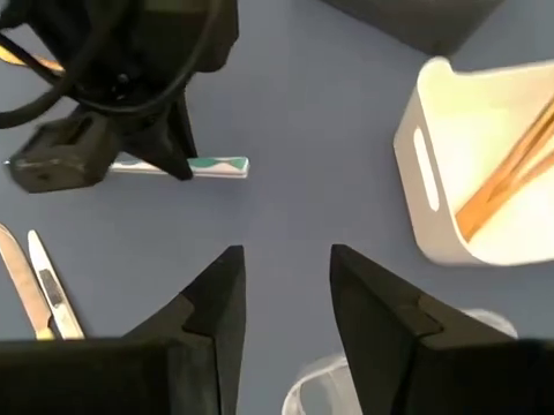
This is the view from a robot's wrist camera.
the white tray near (472,111) ahead of fingertips along the tool axis	22 centimetres
Up/down (gripper camera) from the gripper's centerline to the white tray near (472,111)	Up
left or right from the fingertips to the white tray near (472,111)	Right
